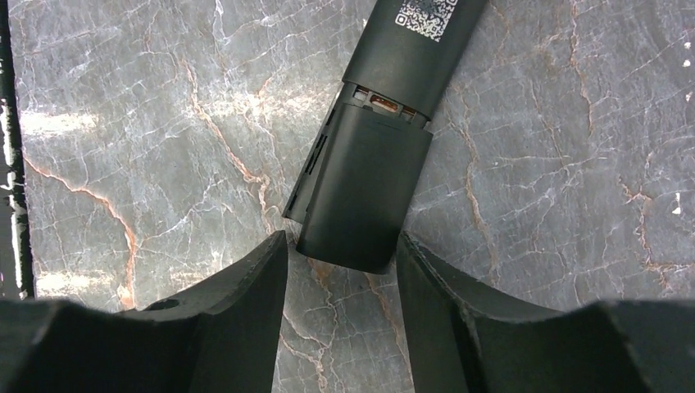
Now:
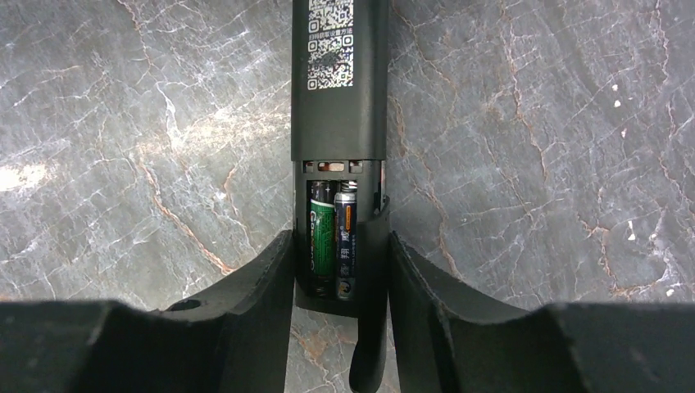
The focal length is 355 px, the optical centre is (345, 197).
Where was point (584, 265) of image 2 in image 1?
[618, 232]
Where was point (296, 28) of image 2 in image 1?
out of view
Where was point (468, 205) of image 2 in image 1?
[502, 148]
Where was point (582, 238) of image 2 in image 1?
[620, 203]
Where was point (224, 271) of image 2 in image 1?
[246, 177]
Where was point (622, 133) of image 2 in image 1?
[686, 97]
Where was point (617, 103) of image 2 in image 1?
[687, 63]
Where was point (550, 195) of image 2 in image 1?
[592, 152]
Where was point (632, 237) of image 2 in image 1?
[677, 210]
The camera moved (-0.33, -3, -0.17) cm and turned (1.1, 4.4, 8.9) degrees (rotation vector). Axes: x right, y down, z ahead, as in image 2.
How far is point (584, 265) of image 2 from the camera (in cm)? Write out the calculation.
In image 1: (618, 232)
Lens distortion: small
With the camera's turn undone = (618, 232) rotated by (-1.1, -4.4, -8.9) degrees = (580, 198)
Shift in y = 198 - 265 = -67 px
Pixels from centre = 198 - 197 = 1 px
Depth = (focal length * move down - pixels from centre * move ahead) / shift = (355 * (-3) - 1 * (-0.17)) / (-67) = (-1065 - (-0.17)) / (-67) = -1064.83 / (-67) = 15.9 cm
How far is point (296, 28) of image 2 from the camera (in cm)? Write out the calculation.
In image 1: out of view, so can't triangulate
Depth ~ 13.8 cm
